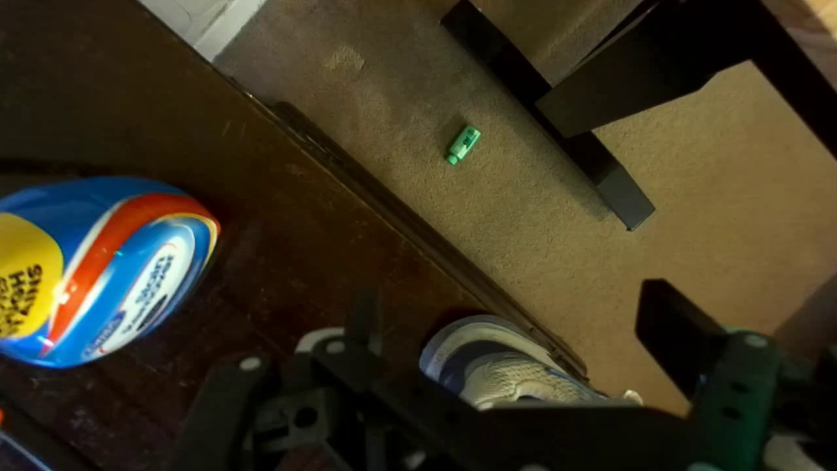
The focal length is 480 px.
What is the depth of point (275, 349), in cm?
38.5
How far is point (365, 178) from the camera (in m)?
1.016
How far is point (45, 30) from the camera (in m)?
0.352
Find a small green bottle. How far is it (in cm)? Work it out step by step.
Pixel: (463, 144)
Edges: (448, 162), (476, 128)
Apparent span = √((476 - 448)² + (162 - 128)²) = 44 px
Real span ≈ 10.3 cm
Depth = focal length · real span / apparent span = 480 · 10.3 / 44 = 112.4 cm
